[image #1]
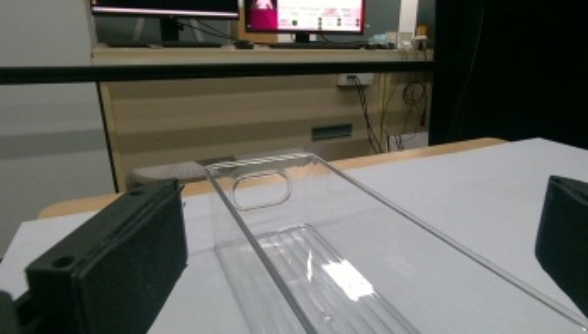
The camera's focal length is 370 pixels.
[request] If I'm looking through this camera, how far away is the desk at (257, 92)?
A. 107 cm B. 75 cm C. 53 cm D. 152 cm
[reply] D. 152 cm
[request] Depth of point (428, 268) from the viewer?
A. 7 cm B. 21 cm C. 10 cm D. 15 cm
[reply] B. 21 cm
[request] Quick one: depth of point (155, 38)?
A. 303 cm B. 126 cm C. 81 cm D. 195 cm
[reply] D. 195 cm
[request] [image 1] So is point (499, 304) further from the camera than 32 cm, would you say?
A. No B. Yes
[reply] A. No
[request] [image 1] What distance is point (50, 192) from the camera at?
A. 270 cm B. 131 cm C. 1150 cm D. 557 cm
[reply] B. 131 cm
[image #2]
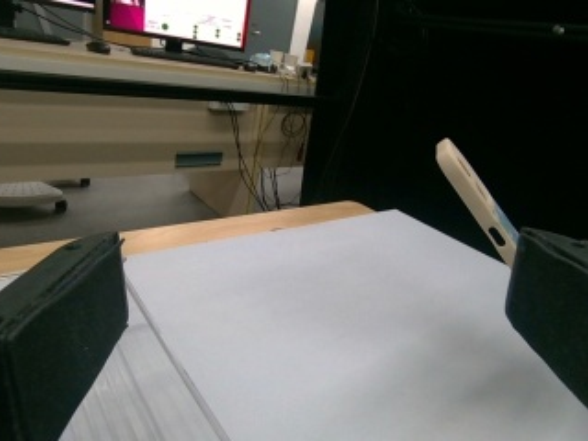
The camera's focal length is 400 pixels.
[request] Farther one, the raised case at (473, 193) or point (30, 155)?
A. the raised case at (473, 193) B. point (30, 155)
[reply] B. point (30, 155)
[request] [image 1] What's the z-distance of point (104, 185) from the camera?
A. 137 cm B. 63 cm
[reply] A. 137 cm
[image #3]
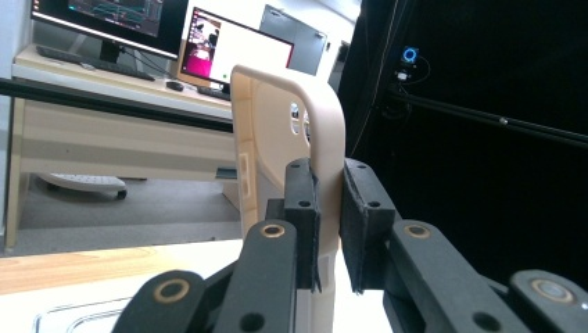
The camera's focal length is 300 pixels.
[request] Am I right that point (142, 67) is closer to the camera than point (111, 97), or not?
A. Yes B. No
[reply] B. No
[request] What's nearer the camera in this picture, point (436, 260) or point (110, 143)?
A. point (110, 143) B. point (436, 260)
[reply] B. point (436, 260)
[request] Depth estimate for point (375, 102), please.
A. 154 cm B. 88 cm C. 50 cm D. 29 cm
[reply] A. 154 cm
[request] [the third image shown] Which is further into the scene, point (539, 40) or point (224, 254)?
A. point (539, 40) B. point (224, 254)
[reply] A. point (539, 40)
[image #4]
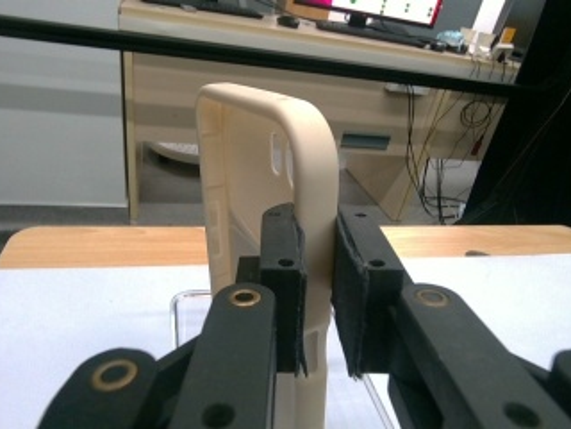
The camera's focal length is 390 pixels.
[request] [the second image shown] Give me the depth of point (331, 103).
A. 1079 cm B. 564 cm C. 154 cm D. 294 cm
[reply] C. 154 cm
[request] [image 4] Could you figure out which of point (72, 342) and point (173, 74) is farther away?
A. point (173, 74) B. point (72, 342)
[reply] A. point (173, 74)
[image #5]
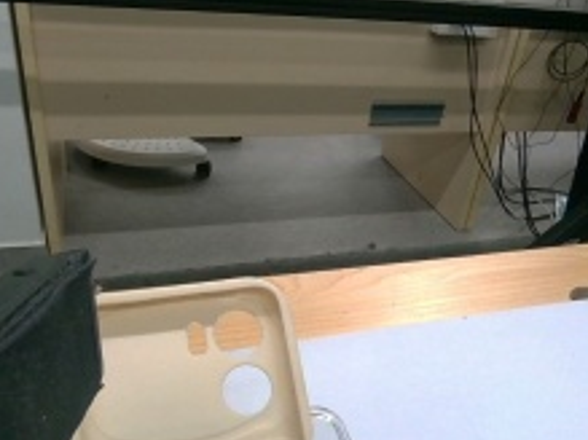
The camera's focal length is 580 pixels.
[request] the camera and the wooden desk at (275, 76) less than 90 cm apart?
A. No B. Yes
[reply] A. No
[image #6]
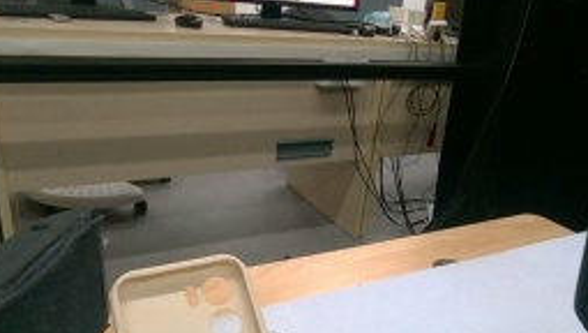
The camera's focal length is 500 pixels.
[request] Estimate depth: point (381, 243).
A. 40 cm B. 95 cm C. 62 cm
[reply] C. 62 cm
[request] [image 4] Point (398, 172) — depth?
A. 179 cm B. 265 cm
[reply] A. 179 cm
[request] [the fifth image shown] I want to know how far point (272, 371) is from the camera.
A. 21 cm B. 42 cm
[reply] A. 21 cm
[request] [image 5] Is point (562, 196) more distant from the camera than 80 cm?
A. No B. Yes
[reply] B. Yes
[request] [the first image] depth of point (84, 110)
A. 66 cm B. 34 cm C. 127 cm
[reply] C. 127 cm
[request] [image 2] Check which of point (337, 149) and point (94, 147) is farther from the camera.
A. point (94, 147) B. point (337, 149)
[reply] B. point (337, 149)
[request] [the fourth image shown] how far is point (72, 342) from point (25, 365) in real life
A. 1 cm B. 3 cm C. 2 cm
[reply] B. 3 cm
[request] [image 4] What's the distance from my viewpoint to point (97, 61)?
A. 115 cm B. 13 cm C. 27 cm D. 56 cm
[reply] A. 115 cm
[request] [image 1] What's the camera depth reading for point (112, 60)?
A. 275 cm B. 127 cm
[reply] B. 127 cm
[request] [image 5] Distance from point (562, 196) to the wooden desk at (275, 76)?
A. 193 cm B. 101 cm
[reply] B. 101 cm
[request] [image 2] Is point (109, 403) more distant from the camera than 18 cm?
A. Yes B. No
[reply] A. Yes
